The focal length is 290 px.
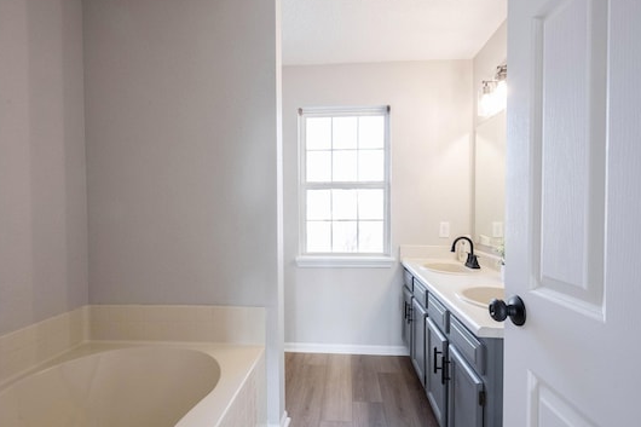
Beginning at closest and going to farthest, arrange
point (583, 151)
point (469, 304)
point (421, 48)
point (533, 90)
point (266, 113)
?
point (583, 151) < point (533, 90) < point (469, 304) < point (266, 113) < point (421, 48)

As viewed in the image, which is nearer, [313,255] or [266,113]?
[266,113]

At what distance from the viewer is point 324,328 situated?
8.51ft

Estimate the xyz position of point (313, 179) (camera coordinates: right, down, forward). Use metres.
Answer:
(-0.06, -0.31, 2.73)

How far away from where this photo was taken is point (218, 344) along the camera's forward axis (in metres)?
1.60

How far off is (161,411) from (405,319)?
1.77 meters

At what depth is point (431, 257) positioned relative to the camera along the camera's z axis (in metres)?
2.51

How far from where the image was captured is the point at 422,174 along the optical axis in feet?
8.31

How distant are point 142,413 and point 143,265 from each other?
2.41 ft

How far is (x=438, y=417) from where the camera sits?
1571 mm

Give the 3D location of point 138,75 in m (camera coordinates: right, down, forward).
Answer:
(-1.02, -0.77, 1.65)

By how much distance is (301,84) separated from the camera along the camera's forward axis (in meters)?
2.63

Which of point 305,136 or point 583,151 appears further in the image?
point 305,136

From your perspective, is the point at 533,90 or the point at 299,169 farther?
the point at 299,169

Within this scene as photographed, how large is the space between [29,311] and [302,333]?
1849 mm

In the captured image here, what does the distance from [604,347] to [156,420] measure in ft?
5.62

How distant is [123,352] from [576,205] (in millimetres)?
1944

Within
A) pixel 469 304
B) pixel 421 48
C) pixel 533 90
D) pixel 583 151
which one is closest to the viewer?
pixel 583 151

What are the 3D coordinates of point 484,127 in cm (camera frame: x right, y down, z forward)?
(126, -66, 224)

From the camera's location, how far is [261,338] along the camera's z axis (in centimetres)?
160

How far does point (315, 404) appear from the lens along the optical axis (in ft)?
6.18

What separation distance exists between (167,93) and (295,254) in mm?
1577

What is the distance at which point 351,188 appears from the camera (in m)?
2.70
